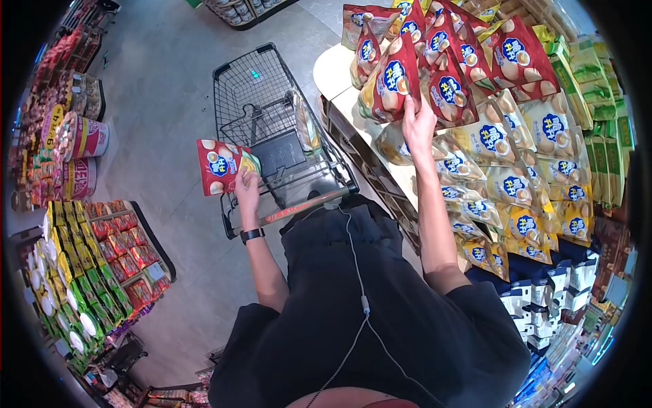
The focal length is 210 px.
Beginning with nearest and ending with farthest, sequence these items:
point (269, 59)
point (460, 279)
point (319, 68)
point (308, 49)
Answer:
1. point (460, 279)
2. point (319, 68)
3. point (269, 59)
4. point (308, 49)

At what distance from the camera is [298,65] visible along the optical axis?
141.2cm

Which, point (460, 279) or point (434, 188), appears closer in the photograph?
point (460, 279)

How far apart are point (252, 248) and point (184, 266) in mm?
1803

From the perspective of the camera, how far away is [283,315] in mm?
256

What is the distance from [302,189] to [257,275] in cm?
108.4

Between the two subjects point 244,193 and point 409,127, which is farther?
point 244,193

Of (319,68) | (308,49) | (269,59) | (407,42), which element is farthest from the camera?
(308,49)

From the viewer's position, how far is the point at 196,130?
4.931ft

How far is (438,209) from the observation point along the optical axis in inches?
14.77

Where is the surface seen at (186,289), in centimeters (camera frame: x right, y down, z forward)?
(-148.2, 97.8, 171.4)

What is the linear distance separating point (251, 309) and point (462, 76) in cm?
70.3

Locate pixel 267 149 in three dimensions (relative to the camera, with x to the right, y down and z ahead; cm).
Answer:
(-24.4, -20.5, 84.2)

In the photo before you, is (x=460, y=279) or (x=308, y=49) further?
(x=308, y=49)

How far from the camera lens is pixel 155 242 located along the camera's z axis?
1656 millimetres

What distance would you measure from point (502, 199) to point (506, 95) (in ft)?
1.17

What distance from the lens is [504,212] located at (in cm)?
56.6

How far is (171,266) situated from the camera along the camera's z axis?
1651mm

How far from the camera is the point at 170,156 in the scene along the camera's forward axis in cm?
156.4

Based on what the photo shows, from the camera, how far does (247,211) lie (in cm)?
48.9

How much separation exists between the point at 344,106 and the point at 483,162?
55.6cm

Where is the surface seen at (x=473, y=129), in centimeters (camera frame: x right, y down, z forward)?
(44.1, -20.5, 48.3)

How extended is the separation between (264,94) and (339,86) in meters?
0.51
